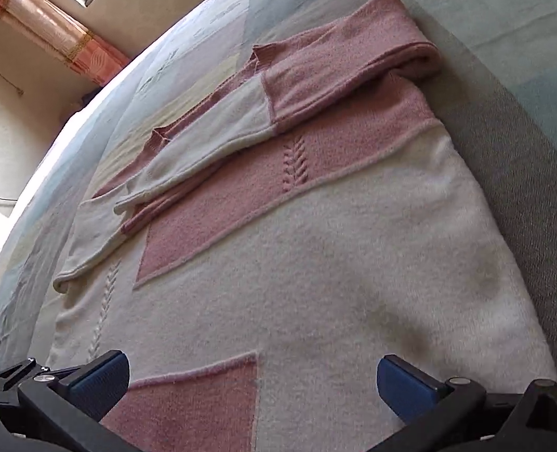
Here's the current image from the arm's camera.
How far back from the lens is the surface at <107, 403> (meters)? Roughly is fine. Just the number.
0.10
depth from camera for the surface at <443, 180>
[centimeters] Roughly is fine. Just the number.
19
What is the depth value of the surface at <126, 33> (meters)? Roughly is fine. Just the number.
2.21
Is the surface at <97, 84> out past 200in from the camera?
No.
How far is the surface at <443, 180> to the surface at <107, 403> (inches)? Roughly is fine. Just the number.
7
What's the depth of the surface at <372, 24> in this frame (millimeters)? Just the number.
324
